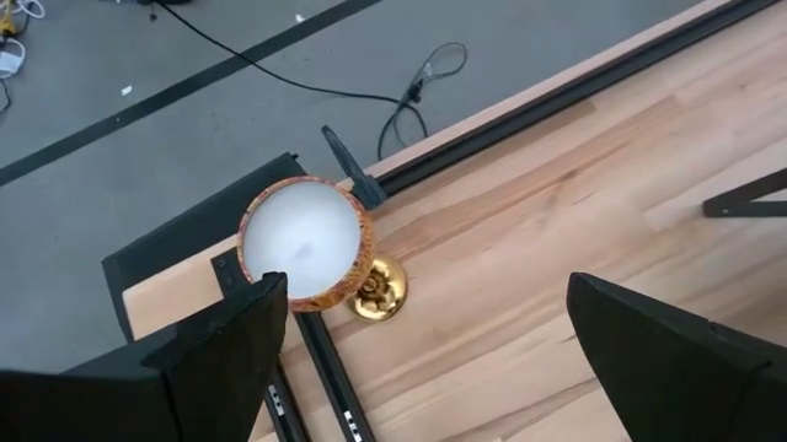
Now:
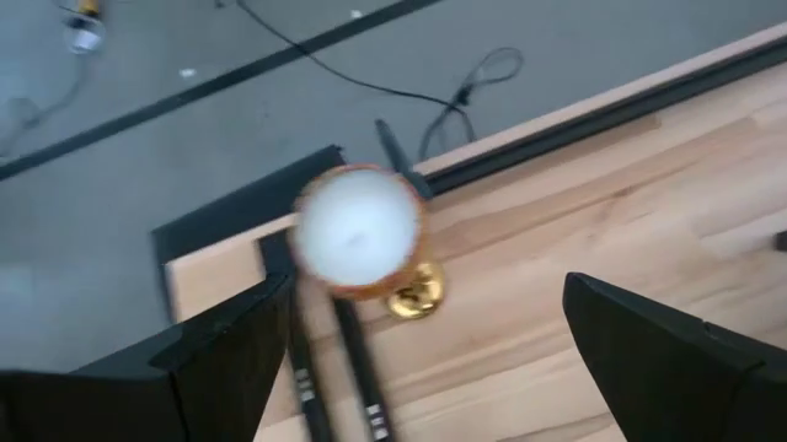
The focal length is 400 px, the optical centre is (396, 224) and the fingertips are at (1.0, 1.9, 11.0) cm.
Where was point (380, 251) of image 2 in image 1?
[329, 261]
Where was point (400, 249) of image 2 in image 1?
[349, 257]
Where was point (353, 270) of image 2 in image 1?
[303, 283]
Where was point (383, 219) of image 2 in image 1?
[328, 228]
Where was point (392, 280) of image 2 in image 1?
[344, 288]
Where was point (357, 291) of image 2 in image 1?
[308, 303]
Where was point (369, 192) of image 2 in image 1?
[312, 203]
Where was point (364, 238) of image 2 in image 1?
[312, 249]
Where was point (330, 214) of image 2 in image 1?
[275, 229]
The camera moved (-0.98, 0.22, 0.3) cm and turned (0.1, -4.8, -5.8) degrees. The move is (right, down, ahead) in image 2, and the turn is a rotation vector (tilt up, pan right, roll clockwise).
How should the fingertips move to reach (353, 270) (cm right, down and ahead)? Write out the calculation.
Same point in image 1: (303, 283)
Lens distortion: small
With the camera's turn undone = (303, 283) rotated by (-0.1, 4.8, 5.8) degrees = (332, 275)
Parallax in x = 332 - 353 = -21 px
Pixels from centre = 332 - 396 = -64 px
Depth = (focal length × move right - pixels from centre × move ahead) / parallax = (400 × (-0.98) - (-64) × 0.3) / (-21) = (-392 - (-19.2)) / (-21) = -372.8 / (-21) = 17.8 cm
Right of the camera = (x - centre x) × depth / focal length = (353 - 396) × 17.8 / 400 = -1.9 cm
Down from the camera = (y - centre y) × depth / focal length = (270 - 224) × 17.8 / 400 = 2.0 cm
Offset = (right, down, depth) - fingertips = (-1.9, 2.0, 17.8) - (1.0, 1.9, 11.0) = (-2.9, 0.1, 6.8) cm
Between the fingers? no
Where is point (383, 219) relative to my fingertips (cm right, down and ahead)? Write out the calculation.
Same point in image 1: (328, 228)
Lens distortion: small
With the camera's turn undone = (328, 228) rotated by (-0.1, 4.8, 5.8) degrees = (362, 224)
Parallax in x = 362 - 383 = -21 px
Pixels from centre = 362 - 396 = -34 px
Depth = (focal length × move right - pixels from centre × move ahead) / parallax = (400 × (-0.98) - (-34) × 0.3) / (-21) = (-392 - (-10.2)) / (-21) = -381.8 / (-21) = 18.2 cm
Right of the camera = (x - centre x) × depth / focal length = (383 - 396) × 18.2 / 400 = -0.6 cm
Down from the camera = (y - centre y) × depth / focal length = (219 - 224) × 18.2 / 400 = -0.2 cm
Offset = (right, down, depth) - fingertips = (-0.6, -0.2, 18.2) - (1.0, 1.9, 11.0) = (-1.6, -2.1, 7.2) cm
Between the fingers? no
